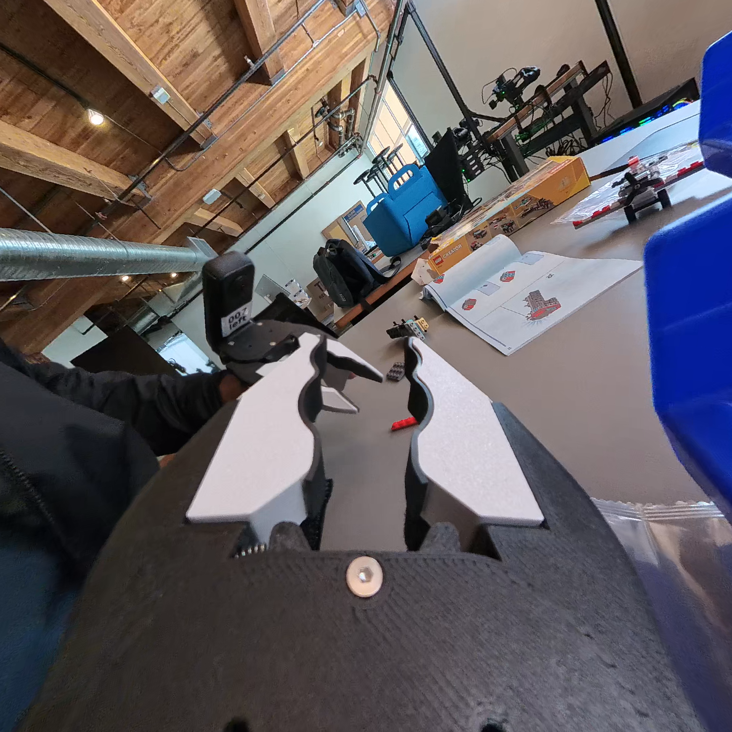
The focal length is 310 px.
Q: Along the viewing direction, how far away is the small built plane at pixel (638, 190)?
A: 273 millimetres from the camera.
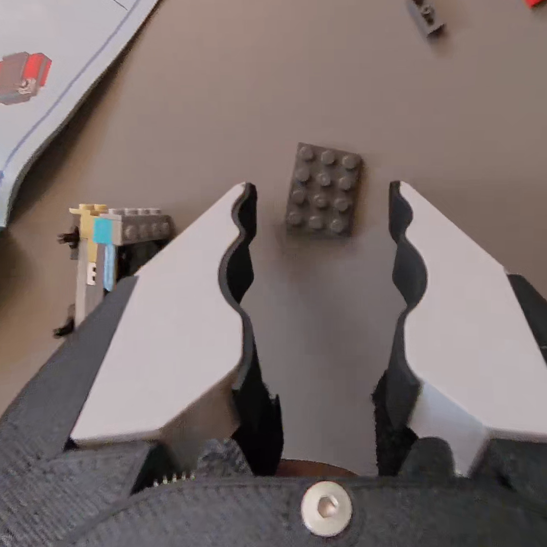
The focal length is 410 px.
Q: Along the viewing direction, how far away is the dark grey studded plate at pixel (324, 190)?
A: 151 millimetres from the camera.
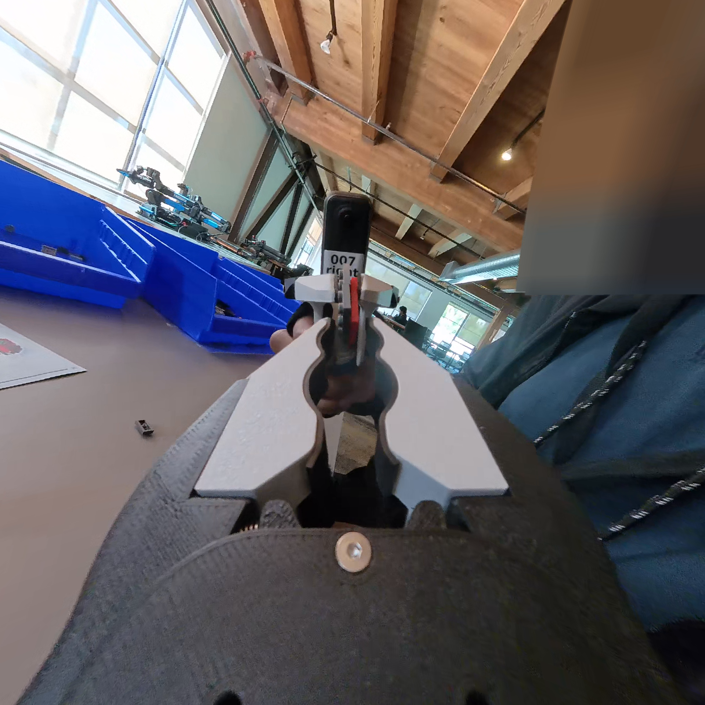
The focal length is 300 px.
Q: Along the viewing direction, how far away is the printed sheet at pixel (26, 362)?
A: 245 millimetres from the camera.
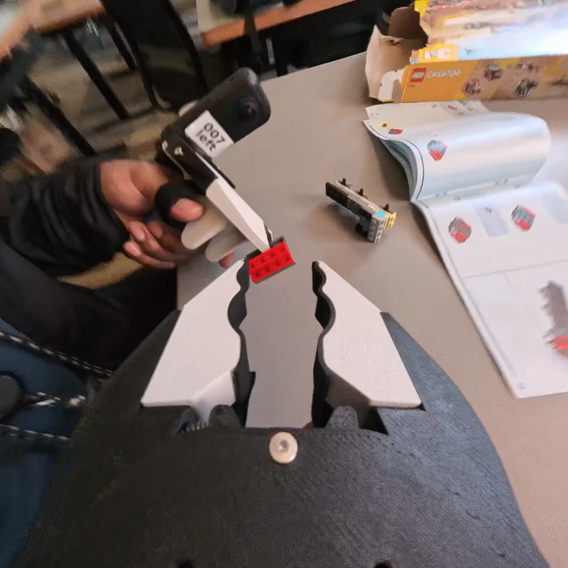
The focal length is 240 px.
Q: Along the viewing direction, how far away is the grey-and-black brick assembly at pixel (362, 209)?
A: 227 millimetres from the camera.
